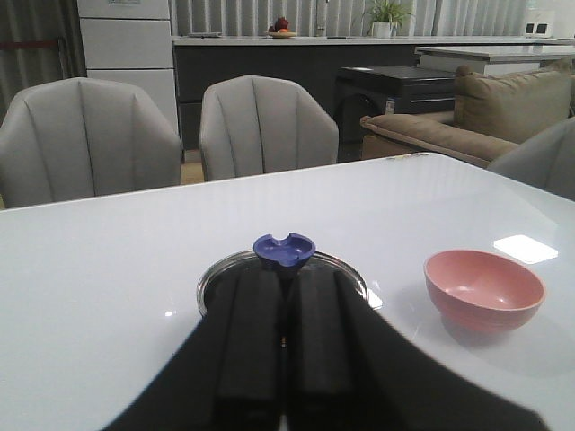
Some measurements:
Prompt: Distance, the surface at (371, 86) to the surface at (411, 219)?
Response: 5 ft

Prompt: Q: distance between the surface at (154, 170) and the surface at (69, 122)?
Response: 1 ft

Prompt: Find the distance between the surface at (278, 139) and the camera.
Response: 5 ft

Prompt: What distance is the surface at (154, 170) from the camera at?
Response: 4 ft

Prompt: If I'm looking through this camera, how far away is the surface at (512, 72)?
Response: 7 ft

